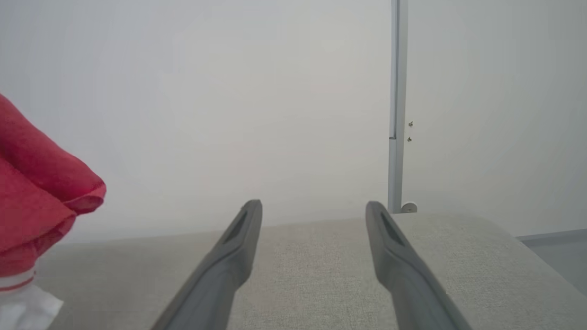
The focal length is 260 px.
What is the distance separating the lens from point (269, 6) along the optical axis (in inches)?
19.90

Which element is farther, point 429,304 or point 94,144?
point 94,144

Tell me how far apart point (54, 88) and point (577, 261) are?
1.490 meters

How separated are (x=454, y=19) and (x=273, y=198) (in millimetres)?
586

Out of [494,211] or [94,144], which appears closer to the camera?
[94,144]

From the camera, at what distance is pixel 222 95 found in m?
0.556

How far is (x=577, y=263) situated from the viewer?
29.63 inches

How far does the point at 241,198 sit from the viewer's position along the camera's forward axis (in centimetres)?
63.0

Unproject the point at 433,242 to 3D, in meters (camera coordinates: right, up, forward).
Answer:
(0.212, -0.118, 0.387)

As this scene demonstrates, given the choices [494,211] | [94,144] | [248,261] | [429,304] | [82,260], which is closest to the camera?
[429,304]

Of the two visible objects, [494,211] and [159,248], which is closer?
[159,248]

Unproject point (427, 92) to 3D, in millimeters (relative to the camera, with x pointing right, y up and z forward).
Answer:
(325, 175, 618)

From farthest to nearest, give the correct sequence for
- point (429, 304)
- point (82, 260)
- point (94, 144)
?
1. point (94, 144)
2. point (82, 260)
3. point (429, 304)

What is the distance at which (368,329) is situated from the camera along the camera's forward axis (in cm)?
26.6

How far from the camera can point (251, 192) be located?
628 mm

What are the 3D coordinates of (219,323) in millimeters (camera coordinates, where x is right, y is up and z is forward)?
(-20, -43, 72)

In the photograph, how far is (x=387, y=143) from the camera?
597 mm

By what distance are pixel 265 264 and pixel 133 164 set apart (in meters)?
0.407

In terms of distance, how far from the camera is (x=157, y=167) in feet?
1.980

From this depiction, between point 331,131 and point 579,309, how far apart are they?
0.463 meters

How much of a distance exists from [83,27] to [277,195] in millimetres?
511

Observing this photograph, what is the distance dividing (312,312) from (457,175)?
601 millimetres

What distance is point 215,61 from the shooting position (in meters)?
0.535
